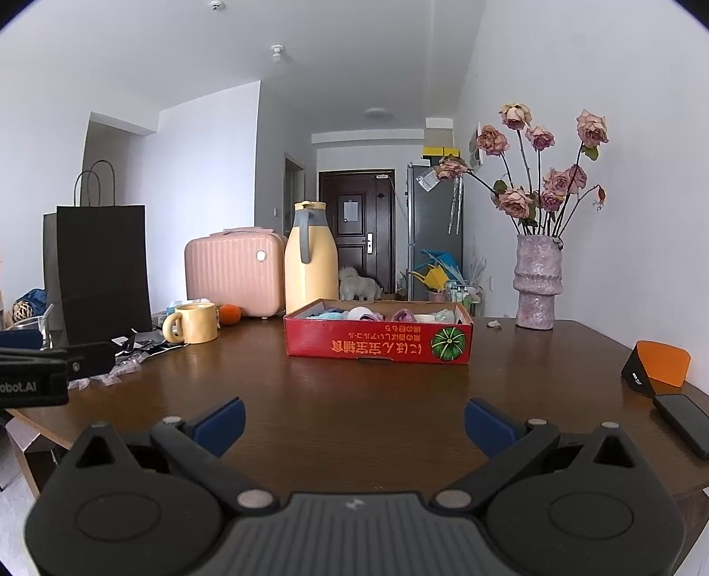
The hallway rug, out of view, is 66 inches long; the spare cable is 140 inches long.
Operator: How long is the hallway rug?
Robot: 66 inches
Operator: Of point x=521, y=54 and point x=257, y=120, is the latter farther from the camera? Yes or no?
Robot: yes
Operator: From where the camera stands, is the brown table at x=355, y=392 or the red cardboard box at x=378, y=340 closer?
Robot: brown table
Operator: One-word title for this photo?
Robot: Tabletop
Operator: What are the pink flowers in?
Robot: The pink flowers are in a textured, pinkish-grey vase.
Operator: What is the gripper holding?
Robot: The gripper is not holding anything.
